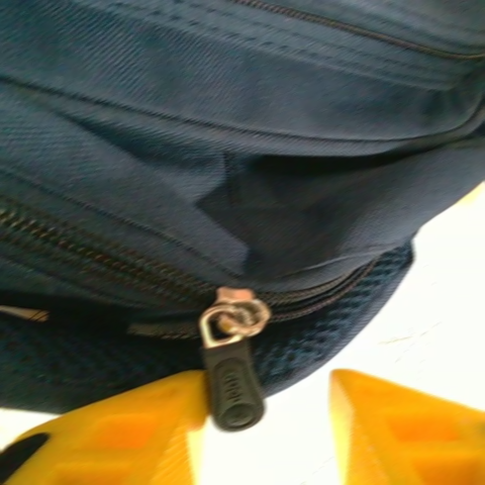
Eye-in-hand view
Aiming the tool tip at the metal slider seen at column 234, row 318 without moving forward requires 0.008 m to the left and 0.017 m up.
